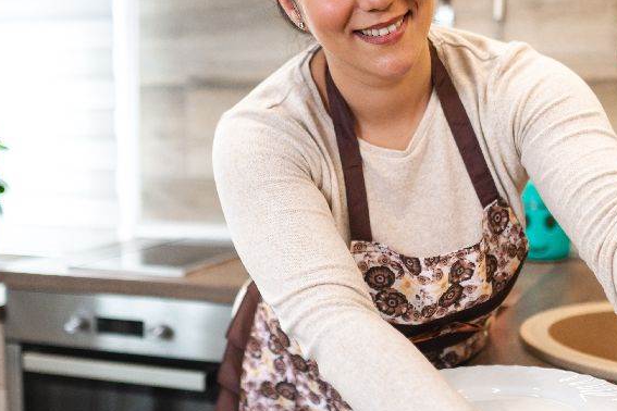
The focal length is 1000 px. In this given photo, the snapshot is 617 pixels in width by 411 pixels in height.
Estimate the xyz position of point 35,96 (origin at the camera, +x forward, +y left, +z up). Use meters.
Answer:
(3.04, 0.83, 0.33)

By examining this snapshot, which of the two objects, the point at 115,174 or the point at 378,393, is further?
the point at 115,174

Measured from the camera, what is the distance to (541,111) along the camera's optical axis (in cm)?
117

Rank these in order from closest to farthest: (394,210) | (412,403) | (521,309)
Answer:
(412,403), (394,210), (521,309)

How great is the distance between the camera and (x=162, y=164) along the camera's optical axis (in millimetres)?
2911

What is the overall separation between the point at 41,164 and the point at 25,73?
0.93ft

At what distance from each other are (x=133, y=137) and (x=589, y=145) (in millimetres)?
2045

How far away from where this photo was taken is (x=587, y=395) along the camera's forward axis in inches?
40.6

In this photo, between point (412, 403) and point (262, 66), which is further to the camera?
point (262, 66)

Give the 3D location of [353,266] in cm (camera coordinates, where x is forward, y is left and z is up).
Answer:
(104, -5, -6)

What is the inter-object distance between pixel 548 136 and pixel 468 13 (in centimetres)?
145

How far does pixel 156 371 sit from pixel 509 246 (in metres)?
1.08

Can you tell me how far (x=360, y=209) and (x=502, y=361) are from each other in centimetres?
30

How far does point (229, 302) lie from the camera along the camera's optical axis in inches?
82.0

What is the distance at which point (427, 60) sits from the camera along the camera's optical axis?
1285 mm

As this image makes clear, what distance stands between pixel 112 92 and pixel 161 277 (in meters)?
0.97

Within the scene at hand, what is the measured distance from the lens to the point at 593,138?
3.64ft

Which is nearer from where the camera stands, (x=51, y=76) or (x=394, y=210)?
(x=394, y=210)

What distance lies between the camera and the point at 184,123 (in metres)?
2.88

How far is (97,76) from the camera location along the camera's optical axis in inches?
116

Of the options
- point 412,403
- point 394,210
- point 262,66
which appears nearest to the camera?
point 412,403

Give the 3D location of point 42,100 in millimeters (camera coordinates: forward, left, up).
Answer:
(3028, 807, 319)

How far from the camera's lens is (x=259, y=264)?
1061 mm
